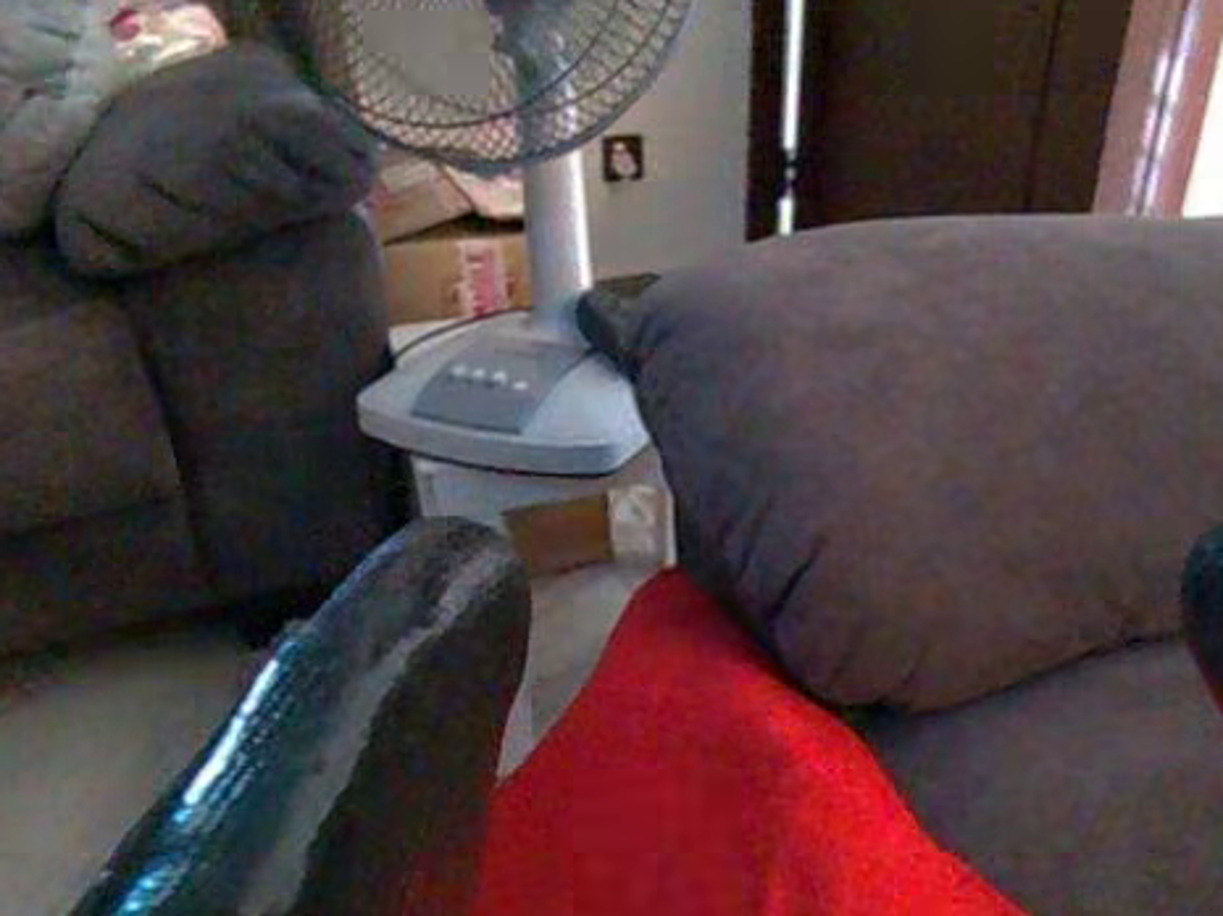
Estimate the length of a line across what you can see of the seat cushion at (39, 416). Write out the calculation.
Physical size ≈ 24.1 cm
Opposite edges: (39, 248), (39, 525)
Apparent size = 525 - 248 = 277 px
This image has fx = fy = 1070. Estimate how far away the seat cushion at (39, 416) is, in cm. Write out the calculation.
Distance from the camera = focal length * physical size / apparent size = 1070 * 24.1 / 277 = 93.1 cm
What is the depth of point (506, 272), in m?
1.12
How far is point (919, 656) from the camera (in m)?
0.42
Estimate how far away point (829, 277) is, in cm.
48.1
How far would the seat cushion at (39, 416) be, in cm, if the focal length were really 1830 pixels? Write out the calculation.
Distance from the camera = focal length * physical size / apparent size = 1830 * 24.1 / 277 = 159.2 cm
